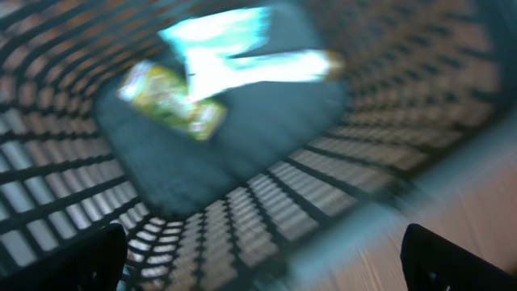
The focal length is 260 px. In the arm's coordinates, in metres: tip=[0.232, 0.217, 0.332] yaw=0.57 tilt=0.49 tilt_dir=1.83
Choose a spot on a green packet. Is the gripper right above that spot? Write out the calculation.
Green packet: pixel (153, 89)
Going straight down, the gripper lands at: (226, 168)
Offset right in the image ≈ -0.100 m
Offset up in the image ≈ 0.112 m
Image right, in the arm's axes = (cos(yaw), sin(yaw)) = (cos(0.57), sin(0.57)) = (0.842, 0.540)
Image up, in the arm's axes = (-sin(yaw), cos(yaw)) = (-0.540, 0.842)
Move = offset right × image right + offset up × image up = -0.100 × (0.842, 0.540) + 0.112 × (-0.540, 0.842) = (-0.145, 0.040) m
New position = tip + move = (0.232, 0.217) + (-0.145, 0.040) = (0.087, 0.257) m
Length of the move = √((-0.145)² + 0.040²) = 0.150 m
Lined up (within 0.02 m)? 0.150 ≥ 0.02, so no
